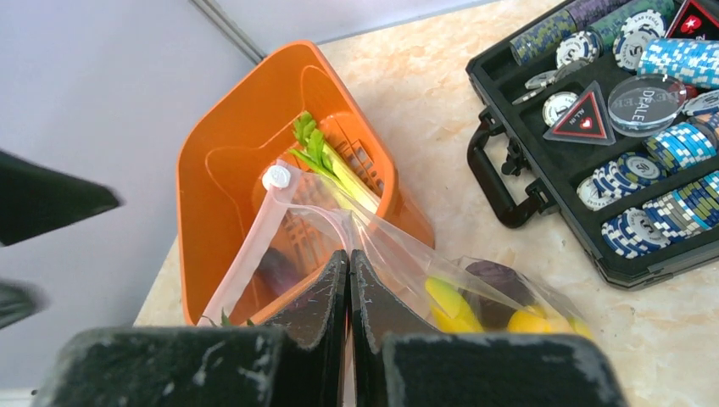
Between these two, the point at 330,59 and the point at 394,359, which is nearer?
the point at 394,359

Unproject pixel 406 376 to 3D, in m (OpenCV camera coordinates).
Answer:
(0.004, 0.015, 0.031)

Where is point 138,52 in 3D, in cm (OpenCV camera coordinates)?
(-45.8, -31.9, 75.1)

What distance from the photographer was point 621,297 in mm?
335

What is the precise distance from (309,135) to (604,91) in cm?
41.7

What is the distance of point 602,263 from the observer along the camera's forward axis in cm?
30.9

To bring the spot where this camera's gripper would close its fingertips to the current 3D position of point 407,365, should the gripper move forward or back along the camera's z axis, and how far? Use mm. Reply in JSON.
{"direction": "back", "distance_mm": 117}

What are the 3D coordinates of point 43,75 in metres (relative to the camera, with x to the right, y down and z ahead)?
(-0.553, -0.228, 0.634)

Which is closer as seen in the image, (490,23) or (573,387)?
(573,387)

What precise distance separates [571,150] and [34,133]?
82.8 cm

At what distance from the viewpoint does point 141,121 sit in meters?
0.768

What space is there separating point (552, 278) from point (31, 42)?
86.9 centimetres

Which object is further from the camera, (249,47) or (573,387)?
(249,47)

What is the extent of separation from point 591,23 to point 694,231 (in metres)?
0.262

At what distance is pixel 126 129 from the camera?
0.745 metres

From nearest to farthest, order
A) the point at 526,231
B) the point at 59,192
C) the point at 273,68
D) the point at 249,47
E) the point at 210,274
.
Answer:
the point at 59,192 < the point at 526,231 < the point at 210,274 < the point at 273,68 < the point at 249,47

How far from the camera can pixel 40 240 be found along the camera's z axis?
2.122 feet

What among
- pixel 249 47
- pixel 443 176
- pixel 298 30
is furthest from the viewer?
pixel 249 47

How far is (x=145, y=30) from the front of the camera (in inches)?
29.92

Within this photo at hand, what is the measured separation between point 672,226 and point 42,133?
0.892 m

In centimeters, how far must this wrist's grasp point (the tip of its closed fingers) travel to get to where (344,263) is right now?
2.2

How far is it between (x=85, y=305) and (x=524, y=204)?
807 mm

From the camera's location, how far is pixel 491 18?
57.8 centimetres

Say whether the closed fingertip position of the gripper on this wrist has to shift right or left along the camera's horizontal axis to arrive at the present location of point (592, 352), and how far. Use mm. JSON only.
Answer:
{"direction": "right", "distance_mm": 25}

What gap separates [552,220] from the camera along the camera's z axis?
395 mm

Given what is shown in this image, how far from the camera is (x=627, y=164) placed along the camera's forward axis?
330mm

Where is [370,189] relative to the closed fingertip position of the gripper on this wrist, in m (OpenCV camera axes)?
(0.020, -0.044, 0.376)
